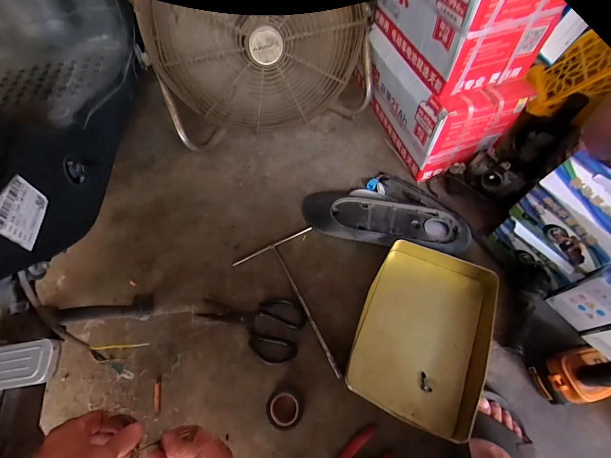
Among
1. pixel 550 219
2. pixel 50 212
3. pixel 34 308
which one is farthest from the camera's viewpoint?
pixel 550 219

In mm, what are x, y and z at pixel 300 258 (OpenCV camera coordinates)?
(-12, 67, 696)

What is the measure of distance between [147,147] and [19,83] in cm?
31.2

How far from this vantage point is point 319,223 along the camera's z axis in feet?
2.34

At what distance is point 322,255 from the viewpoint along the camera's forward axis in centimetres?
70.6

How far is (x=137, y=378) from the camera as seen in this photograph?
23.22 inches

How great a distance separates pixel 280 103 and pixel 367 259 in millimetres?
426

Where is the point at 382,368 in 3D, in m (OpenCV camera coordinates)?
(0.145, 0.262, 0.584)

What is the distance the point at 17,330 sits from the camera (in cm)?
37.2

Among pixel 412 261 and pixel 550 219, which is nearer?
pixel 550 219

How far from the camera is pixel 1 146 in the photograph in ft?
1.20

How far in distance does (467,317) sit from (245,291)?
1.525 feet

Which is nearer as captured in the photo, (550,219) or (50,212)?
(50,212)

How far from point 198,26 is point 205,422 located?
727mm

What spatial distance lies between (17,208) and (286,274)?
0.45m

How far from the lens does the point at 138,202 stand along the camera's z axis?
0.79m

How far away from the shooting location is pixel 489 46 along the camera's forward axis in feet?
1.81

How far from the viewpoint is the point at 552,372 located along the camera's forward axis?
0.53m

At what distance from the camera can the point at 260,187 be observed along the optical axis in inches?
31.17

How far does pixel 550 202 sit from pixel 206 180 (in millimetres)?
744

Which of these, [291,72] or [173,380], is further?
[291,72]

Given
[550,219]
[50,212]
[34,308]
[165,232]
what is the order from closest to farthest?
[34,308] → [50,212] → [550,219] → [165,232]

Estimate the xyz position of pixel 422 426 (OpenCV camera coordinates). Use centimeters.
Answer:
(20.0, 33.7, 52.9)
